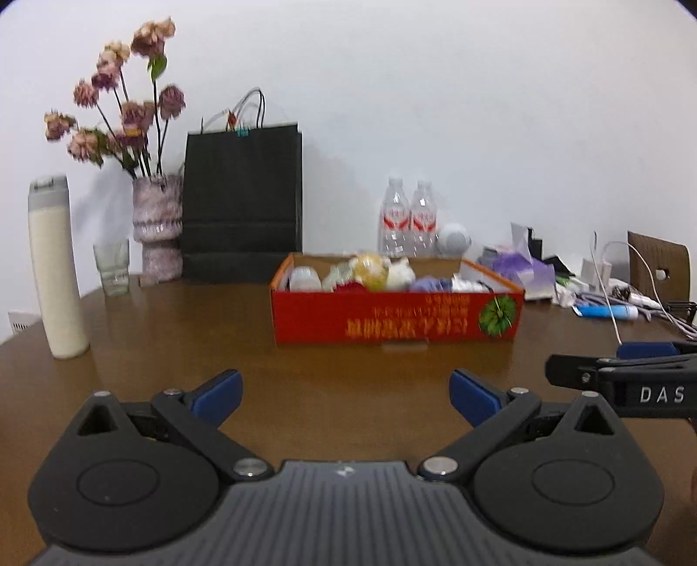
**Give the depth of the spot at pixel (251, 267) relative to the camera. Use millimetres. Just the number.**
641

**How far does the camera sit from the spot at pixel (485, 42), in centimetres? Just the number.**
61.1

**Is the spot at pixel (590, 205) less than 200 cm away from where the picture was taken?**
Yes

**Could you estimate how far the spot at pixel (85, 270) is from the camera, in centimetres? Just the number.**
73.7

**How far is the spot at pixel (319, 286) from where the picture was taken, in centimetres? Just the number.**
46.5

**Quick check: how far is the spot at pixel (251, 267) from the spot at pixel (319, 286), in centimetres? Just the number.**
24.0

